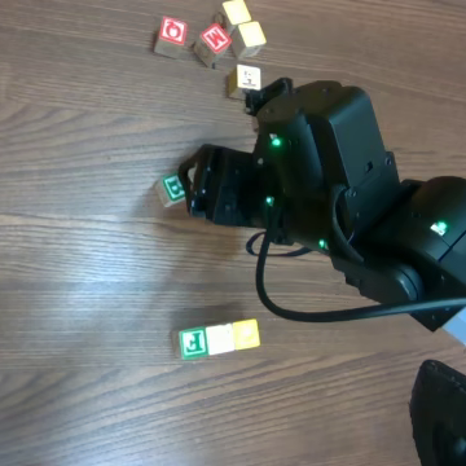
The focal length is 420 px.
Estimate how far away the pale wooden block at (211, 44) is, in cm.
47.7
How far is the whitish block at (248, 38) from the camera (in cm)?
50.6
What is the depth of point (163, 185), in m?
0.46
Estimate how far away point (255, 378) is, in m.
0.49
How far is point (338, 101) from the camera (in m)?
0.25
